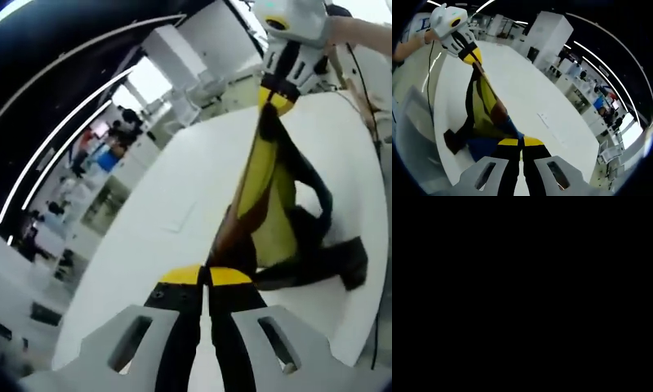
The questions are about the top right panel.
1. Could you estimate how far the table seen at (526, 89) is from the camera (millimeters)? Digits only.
684
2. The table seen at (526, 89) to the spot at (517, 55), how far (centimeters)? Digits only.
91.7
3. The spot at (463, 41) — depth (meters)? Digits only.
0.142
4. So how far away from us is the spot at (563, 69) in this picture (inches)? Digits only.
84.4
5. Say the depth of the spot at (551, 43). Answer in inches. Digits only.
91.6
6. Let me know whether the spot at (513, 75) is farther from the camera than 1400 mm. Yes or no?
No
